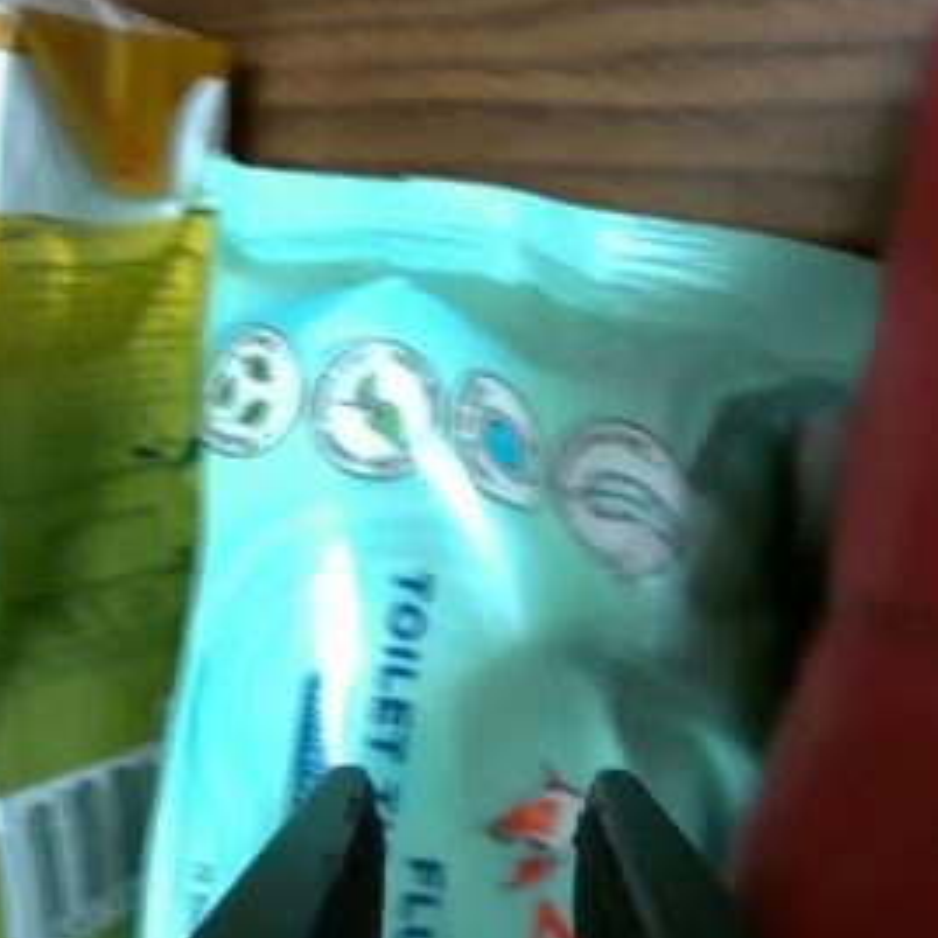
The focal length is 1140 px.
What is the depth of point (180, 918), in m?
0.13
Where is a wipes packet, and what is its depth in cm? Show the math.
Location: (519, 383)
Opposite edges: (196, 591), (771, 648)
Size in the image = sqrt((771 - 196)^2 + (648 - 591)^2) = 578 px
Real size: about 6.1 cm
Distance = focal length * real size / size in the image = 1140 * 6.1 / 578 = 12.0 cm
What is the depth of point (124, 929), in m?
0.14
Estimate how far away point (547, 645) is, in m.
0.11
